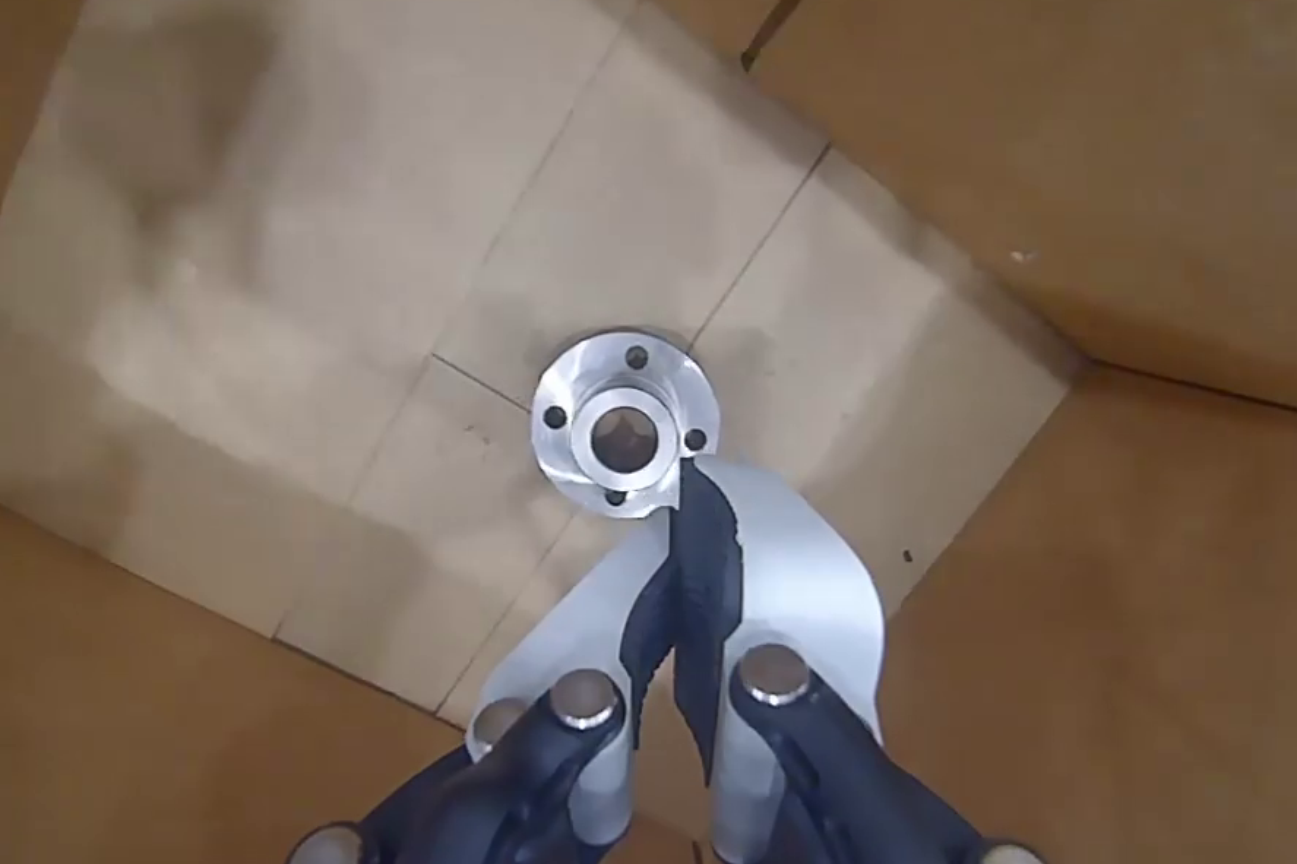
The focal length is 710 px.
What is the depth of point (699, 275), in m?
0.200
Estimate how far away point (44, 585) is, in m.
0.184
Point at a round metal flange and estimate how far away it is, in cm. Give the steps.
Pixel: (626, 402)
Endpoints: (566, 493), (679, 348)
Size in pixels = sqrt((679 - 566)^2 + (493 - 348)^2) = 184 px
Real size: about 5.4 cm
Depth = focal length * real size / size in pixels = 710 * 5.4 / 184 = 20.8 cm
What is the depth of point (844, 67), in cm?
15.9
